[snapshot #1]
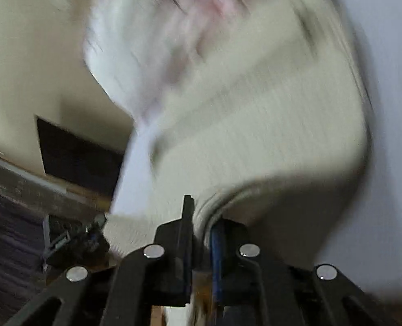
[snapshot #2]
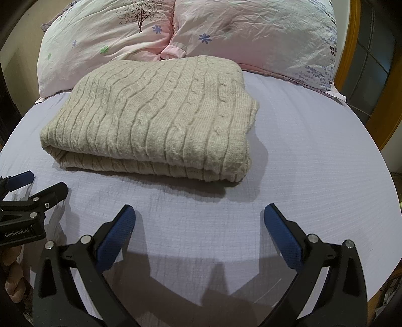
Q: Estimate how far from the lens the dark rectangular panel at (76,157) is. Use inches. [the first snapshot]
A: ~52.9 inches
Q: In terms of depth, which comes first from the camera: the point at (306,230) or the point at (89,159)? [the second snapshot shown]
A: the point at (306,230)
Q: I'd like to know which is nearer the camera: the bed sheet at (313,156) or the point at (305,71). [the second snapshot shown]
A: the bed sheet at (313,156)
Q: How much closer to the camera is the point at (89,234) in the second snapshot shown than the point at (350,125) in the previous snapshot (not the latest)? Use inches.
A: 1.8 inches
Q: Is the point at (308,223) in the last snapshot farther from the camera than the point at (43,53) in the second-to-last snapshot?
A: no
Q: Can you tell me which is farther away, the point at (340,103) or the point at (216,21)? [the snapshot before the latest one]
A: the point at (216,21)
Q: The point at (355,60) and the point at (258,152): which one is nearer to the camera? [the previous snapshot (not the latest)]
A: the point at (355,60)
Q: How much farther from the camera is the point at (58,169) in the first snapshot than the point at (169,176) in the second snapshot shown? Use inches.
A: 59.3 inches
